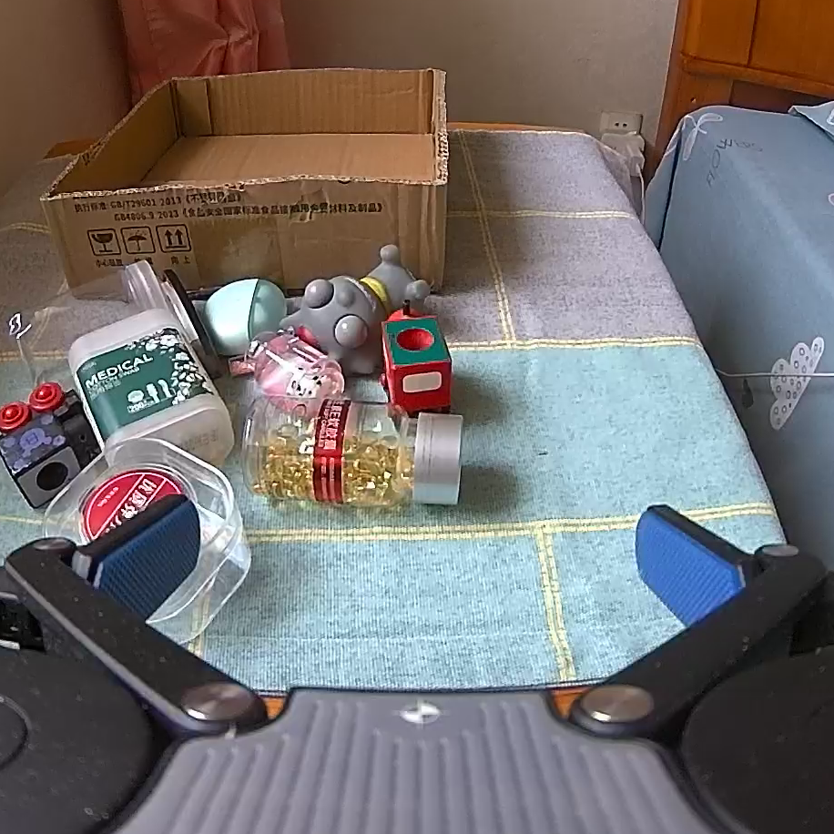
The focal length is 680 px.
The real-world length of the small jar at <350, 453> comes to approximately 9.4 cm.
A string stretched from the cardboard box at <289, 149> to the small jar at <350, 453> would measure 37.1 cm.
To grasp the small jar at <350, 453>, the gripper must open about 4.3 cm.
The small jar at <350, 453> appears at a camera distance of 27.2 cm.
